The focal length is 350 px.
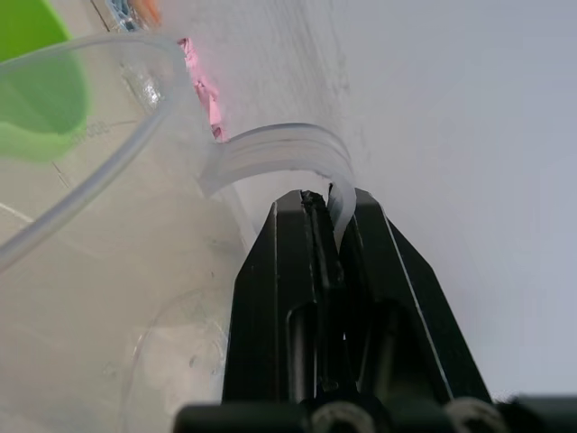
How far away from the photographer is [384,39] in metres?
0.551

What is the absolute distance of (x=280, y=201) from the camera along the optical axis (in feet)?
0.250

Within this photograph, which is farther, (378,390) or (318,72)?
(318,72)

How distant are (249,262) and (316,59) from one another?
62.7cm

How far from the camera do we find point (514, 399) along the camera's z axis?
0.056 metres

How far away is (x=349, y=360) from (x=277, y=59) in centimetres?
63.4

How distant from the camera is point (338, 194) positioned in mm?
74

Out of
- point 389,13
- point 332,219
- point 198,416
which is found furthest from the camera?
point 389,13

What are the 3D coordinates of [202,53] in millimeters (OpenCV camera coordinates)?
(-151, -281, 616)

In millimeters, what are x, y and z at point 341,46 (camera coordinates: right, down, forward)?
(92, -292, 612)

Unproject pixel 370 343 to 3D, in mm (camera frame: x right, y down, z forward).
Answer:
(15, 23, 63)

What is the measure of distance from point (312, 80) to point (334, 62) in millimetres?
48

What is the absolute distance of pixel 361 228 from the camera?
0.067 m

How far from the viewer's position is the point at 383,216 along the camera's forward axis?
0.071 meters

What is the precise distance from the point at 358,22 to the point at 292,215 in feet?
1.956

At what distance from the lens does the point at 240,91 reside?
647 mm

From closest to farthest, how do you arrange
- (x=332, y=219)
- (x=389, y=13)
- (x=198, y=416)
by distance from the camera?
(x=198, y=416) < (x=332, y=219) < (x=389, y=13)

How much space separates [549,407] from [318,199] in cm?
5.2

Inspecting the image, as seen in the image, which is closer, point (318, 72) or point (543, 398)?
point (543, 398)

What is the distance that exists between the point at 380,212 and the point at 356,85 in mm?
621

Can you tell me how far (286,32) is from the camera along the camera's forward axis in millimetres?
605

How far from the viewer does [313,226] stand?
6.9cm
